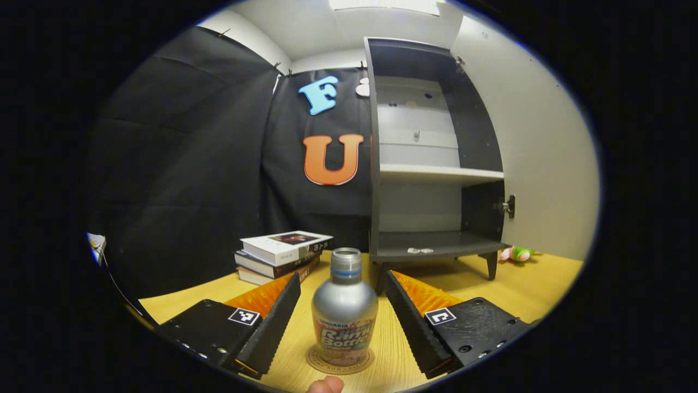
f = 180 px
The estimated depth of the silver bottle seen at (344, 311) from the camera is 4.5 inches.
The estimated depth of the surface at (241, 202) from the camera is 29.5 inches.
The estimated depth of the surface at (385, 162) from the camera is 23.3 inches.
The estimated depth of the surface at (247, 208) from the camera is 30.7 inches.
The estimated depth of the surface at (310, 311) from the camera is 11.5 inches.
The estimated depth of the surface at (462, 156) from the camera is 21.2 inches.
